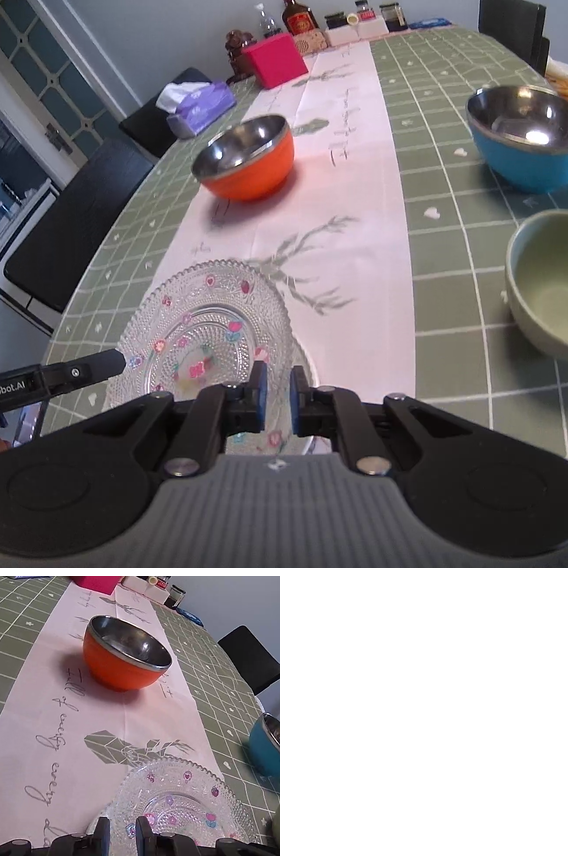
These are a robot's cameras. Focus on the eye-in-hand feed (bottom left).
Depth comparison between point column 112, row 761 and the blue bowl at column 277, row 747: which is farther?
The blue bowl at column 277, row 747
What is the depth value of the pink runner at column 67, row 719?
~11.5 inches
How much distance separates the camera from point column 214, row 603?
~45.9 inches
